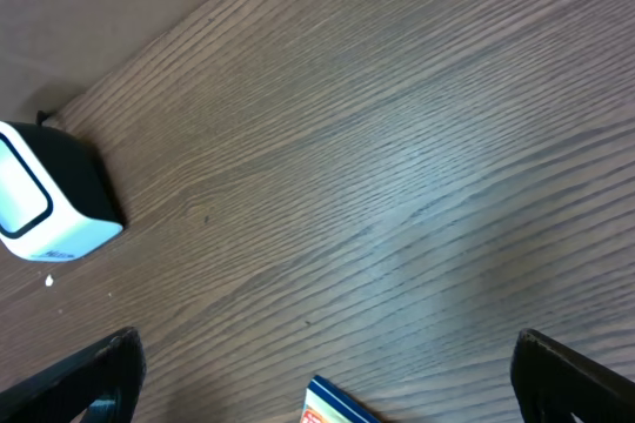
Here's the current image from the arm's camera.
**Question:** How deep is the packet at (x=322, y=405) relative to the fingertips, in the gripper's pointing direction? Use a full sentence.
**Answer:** Along where the gripper points, the separation between its tips and the packet at (x=322, y=405) is 5.7 inches.

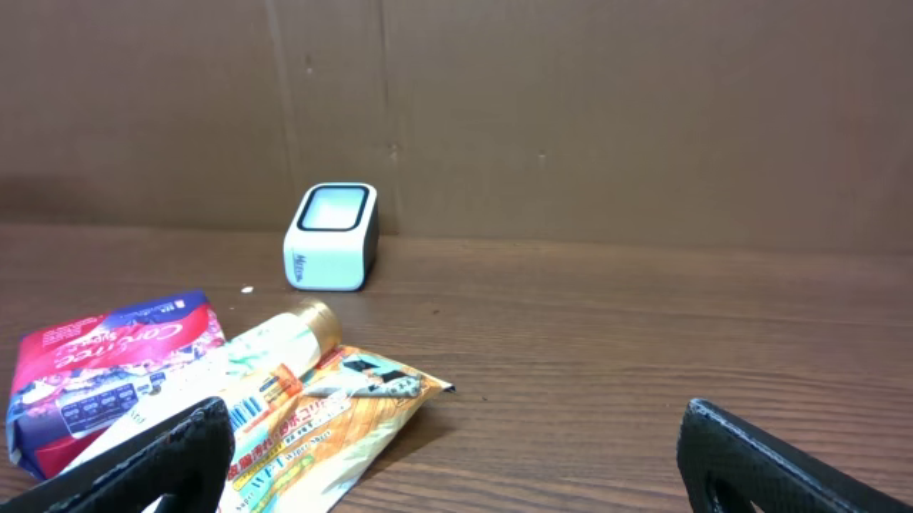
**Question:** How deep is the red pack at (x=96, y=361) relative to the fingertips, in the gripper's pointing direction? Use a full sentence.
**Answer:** Along where the gripper points, the separation between its tips and the red pack at (x=96, y=361) is 7.2 inches.

